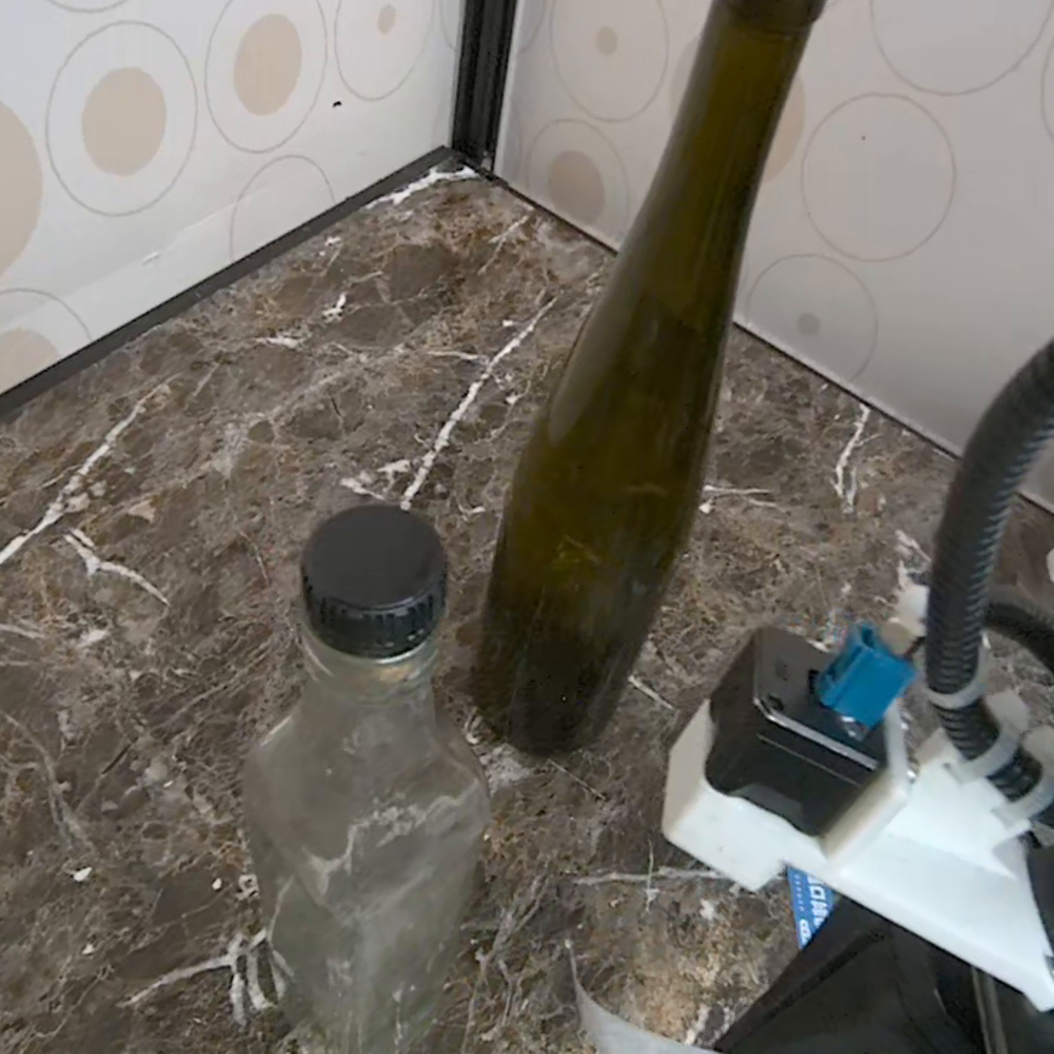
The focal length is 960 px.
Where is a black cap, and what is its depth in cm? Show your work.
Location: (369, 567)
Edge pixels: (373, 504), (373, 657)
Apparent size = 657 − 504 = 153 px
True size ≈ 2.9 cm
Depth = focal length × true size / apparent size = 960 × 2.9 / 153 = 18.2 cm
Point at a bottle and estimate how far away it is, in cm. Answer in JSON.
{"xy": [617, 442], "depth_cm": 33.1}
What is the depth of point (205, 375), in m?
0.590
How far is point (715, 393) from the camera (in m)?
0.325
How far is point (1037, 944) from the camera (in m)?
0.216
